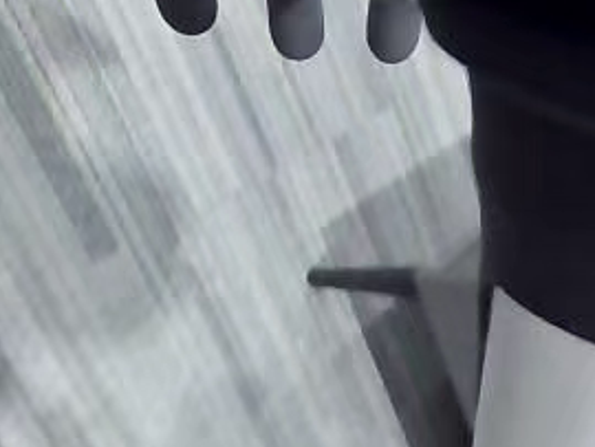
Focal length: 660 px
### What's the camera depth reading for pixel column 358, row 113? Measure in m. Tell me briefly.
Around 0.837 m.

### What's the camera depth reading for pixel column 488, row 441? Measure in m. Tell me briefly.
Around 0.085 m.

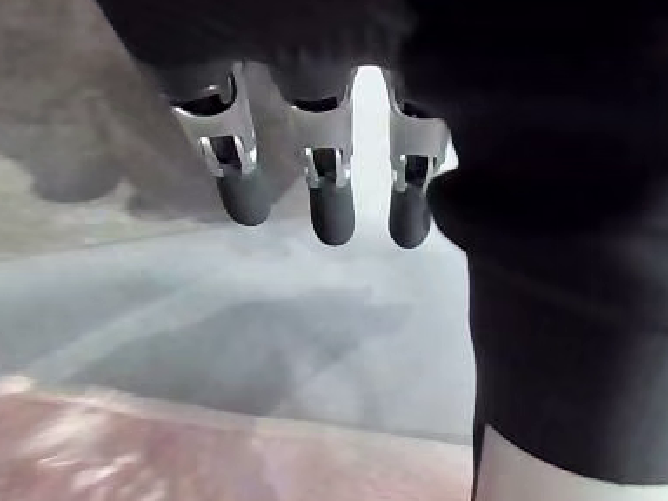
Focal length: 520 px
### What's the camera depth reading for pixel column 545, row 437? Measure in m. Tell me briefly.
Around 0.060 m.

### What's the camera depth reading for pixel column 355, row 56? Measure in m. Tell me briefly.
Around 0.087 m.

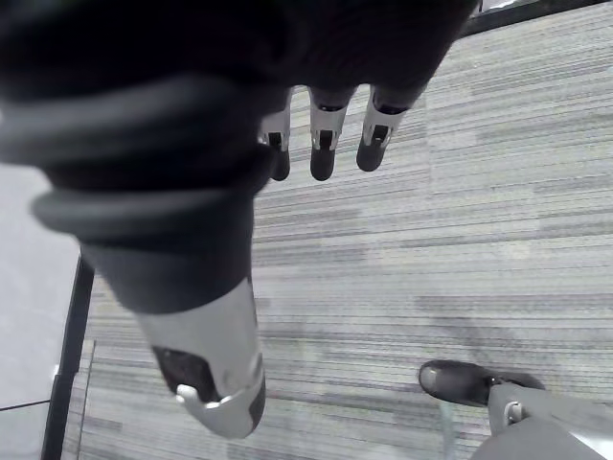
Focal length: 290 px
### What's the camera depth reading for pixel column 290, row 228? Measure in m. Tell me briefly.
Around 0.739 m.

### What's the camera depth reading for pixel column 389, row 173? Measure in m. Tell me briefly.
Around 0.679 m.

